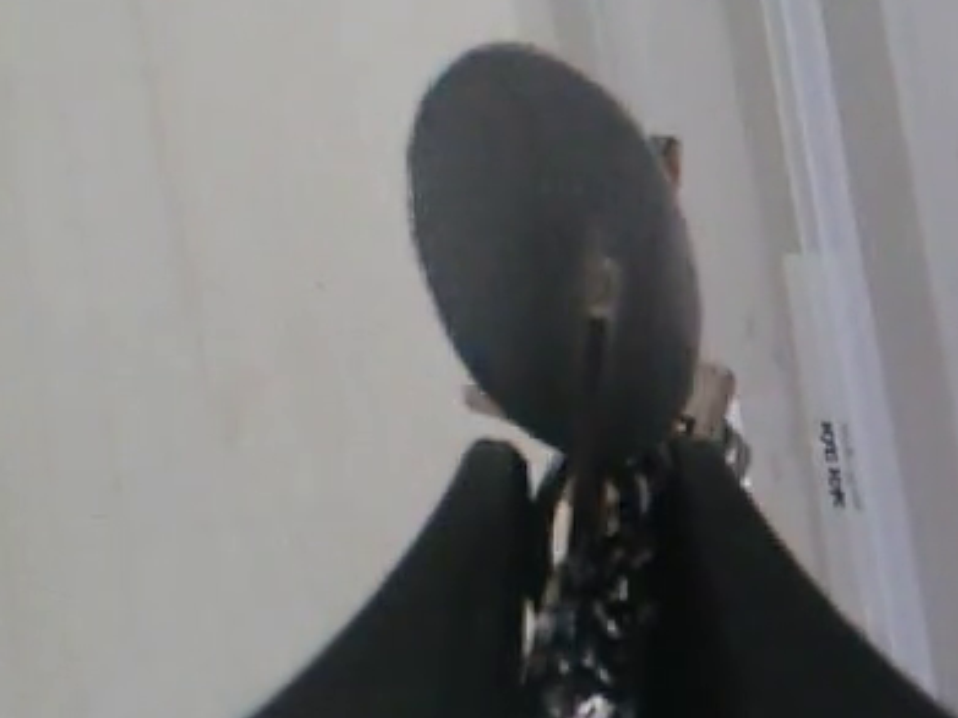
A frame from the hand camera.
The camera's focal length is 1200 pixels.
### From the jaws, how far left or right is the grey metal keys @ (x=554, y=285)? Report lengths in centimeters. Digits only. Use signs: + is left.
0.4

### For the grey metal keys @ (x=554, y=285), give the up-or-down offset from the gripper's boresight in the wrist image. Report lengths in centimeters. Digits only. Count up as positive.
2.8

